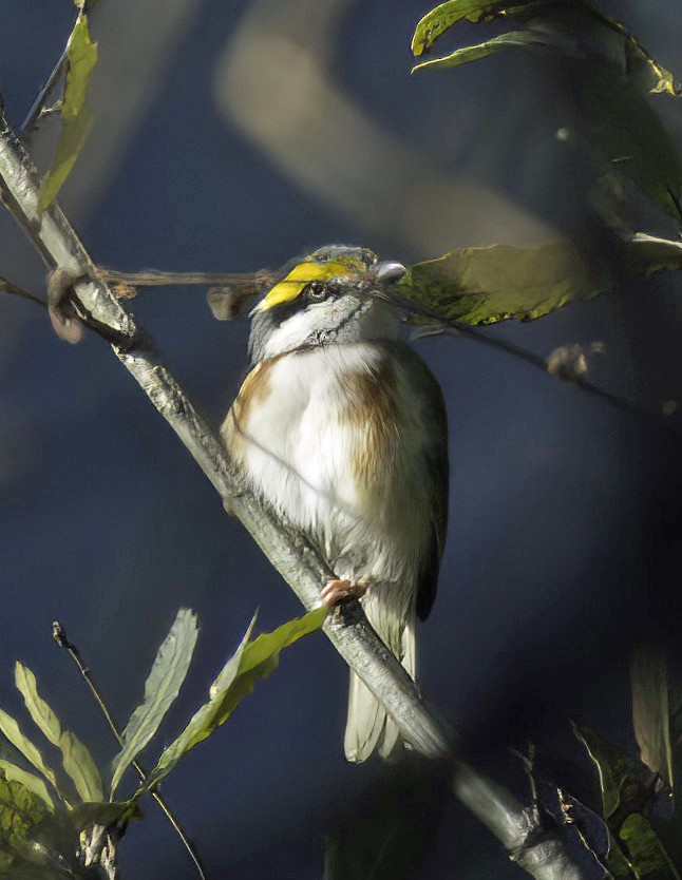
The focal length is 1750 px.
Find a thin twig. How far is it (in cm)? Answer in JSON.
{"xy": [173, 276], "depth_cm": 37.0}
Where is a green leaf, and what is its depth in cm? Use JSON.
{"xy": [504, 283], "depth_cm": 36.4}
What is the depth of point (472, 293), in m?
0.365
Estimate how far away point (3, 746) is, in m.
0.370
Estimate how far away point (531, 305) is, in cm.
36.3
